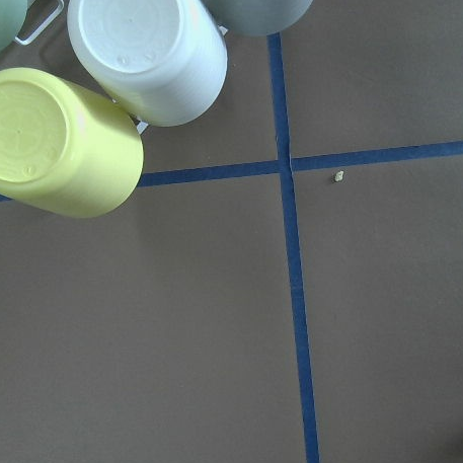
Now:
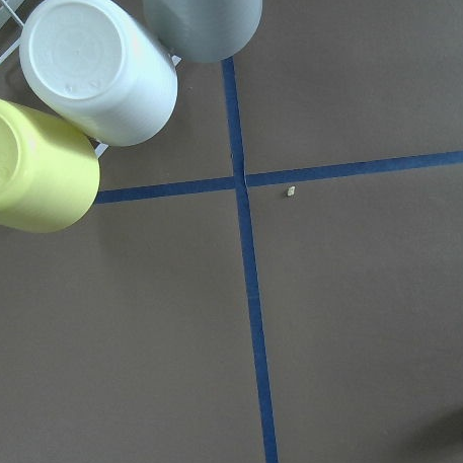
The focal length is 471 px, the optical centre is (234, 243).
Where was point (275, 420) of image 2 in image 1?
[316, 416]
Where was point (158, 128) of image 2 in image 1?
[206, 106]
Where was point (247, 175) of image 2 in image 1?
[293, 159]
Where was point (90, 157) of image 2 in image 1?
[135, 138]
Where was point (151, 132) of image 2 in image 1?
[199, 110]
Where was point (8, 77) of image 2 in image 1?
[42, 53]
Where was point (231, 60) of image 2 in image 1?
[278, 35]
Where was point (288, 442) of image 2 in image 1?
[330, 438]
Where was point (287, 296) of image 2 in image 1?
[332, 287]
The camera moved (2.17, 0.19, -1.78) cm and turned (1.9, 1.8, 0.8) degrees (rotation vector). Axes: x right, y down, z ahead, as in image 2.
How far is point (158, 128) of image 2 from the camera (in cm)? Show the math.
Match in image 1: (206, 106)
Lens distortion: small
Without the rotation = (206, 106) rotated by (-1.9, -1.8, -0.8) degrees = (190, 123)
Disparity in x = 190 - 158 = 32 px
Pixels from centre = 190 - 234 = -44 px
Depth = (focal length * move right - pixels from centre * move ahead) / disparity = (471 * 2.17 - (-44) * (-1.78)) / 32 = (1022.07 - 78.32) / 32 = 943.75 / 32 = 29.5 cm
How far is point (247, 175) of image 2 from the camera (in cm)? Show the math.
Match in image 1: (293, 159)
Lens distortion: small
Without the rotation = (293, 159) rotated by (-1.9, -1.8, -0.8) degrees = (277, 175)
Disparity in x = 277 - 247 = 30 px
Pixels from centre = 277 - 234 = 43 px
Depth = (focal length * move right - pixels from centre * move ahead) / disparity = (471 * 2.17 - 43 * (-1.78)) / 30 = (1022.07 - (-76.54)) / 30 = 1098.61 / 30 = 36.6 cm
